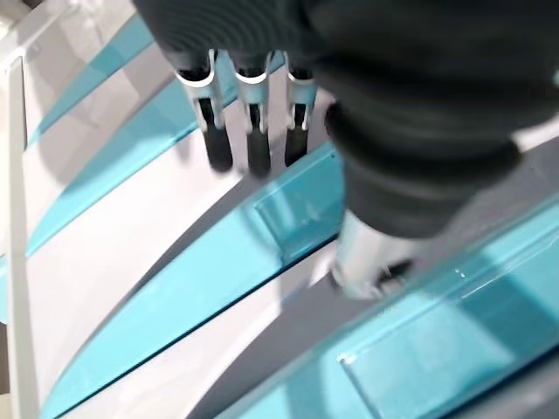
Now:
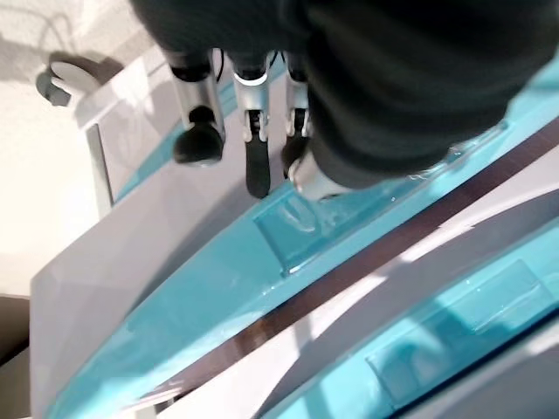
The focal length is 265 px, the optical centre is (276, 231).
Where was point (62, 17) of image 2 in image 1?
out of view
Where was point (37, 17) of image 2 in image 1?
out of view
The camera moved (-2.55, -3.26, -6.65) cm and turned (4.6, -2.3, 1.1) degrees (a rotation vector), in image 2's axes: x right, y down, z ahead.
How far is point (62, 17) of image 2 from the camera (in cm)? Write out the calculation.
Match in image 1: out of view, so can't triangulate
Depth ≈ 43.2 cm
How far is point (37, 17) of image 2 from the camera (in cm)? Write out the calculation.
Match in image 1: out of view, so can't triangulate
Depth ≈ 41.9 cm
